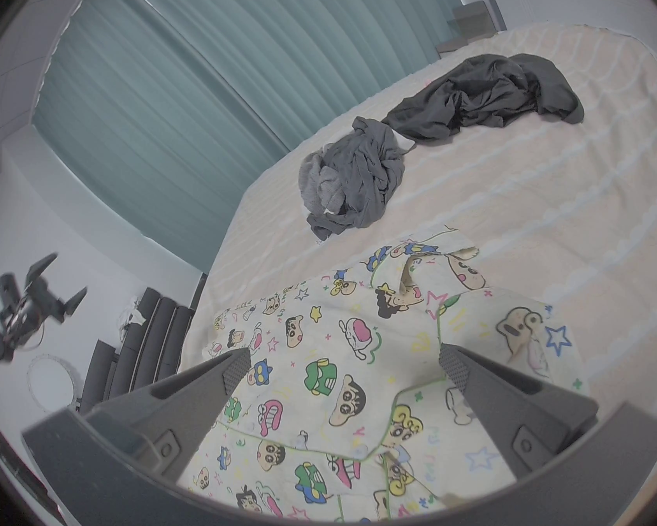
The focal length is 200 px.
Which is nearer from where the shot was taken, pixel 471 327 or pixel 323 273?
pixel 471 327

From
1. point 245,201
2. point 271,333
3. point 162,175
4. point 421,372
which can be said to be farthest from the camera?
point 162,175

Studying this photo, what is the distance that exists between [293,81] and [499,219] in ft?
4.607

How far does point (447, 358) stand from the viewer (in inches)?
3.19

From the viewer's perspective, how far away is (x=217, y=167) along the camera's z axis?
4.440 feet

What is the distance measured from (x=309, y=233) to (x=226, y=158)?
1.346m

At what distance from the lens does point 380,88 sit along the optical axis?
1.035 metres

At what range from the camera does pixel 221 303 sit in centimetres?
53.3

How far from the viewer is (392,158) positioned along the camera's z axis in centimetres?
34.8

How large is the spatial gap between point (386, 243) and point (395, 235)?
0.054 ft

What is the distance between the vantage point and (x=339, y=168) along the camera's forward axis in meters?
0.334

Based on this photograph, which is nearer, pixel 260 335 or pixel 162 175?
pixel 260 335

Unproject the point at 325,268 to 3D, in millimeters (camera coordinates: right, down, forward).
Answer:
(-4, 9, 340)

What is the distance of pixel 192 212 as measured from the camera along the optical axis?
1618 millimetres

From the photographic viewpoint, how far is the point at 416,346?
18.2 cm

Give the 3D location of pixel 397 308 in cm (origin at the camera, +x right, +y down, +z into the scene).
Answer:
(7.7, 5.1, 21.6)

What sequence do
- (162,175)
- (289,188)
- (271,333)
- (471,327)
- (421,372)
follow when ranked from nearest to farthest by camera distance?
(471,327) < (421,372) < (271,333) < (289,188) < (162,175)

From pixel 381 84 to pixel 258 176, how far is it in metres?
1.111

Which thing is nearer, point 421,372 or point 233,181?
point 421,372

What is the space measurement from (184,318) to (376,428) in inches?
86.71

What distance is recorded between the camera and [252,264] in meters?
0.533

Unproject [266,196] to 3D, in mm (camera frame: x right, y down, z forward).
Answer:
(-275, -290, 839)

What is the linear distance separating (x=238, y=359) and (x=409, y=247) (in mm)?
192
